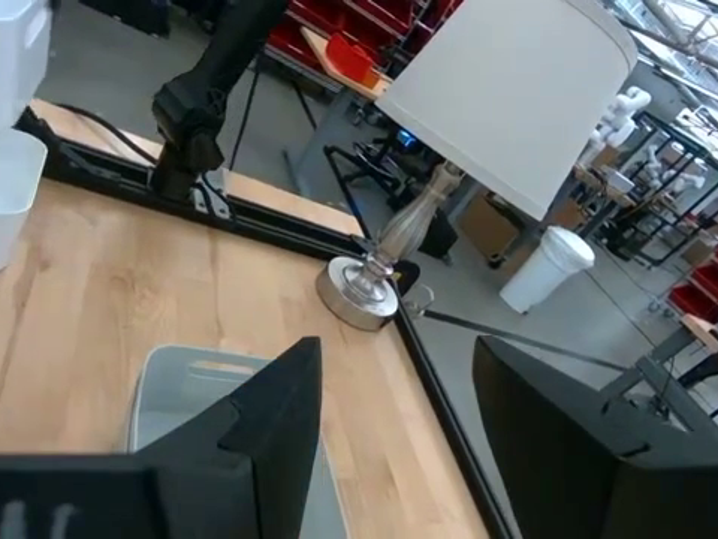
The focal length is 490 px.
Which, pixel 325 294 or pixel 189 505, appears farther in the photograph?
pixel 325 294

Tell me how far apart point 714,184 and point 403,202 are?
3.342 meters

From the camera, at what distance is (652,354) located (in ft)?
8.753

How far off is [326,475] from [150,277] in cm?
31.4

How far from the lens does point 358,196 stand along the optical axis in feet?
11.070

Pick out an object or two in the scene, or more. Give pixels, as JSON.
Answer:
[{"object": "grey-blue basket", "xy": [193, 404]}]

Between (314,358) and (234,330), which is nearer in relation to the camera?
(314,358)

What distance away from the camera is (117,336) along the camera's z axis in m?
0.457

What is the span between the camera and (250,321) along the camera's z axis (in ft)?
1.892

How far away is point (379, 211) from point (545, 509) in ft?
10.896

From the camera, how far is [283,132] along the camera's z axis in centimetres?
360.1

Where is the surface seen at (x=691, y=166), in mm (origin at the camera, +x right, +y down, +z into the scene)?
(3280, -1010, 4774)

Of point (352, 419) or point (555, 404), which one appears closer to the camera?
point (555, 404)

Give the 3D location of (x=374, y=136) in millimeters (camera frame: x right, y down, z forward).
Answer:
(128, -1091, 3987)

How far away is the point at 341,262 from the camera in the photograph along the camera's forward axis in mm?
735

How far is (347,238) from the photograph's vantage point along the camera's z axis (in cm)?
83.7

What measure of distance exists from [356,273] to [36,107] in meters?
0.498

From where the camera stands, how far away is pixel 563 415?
69 mm
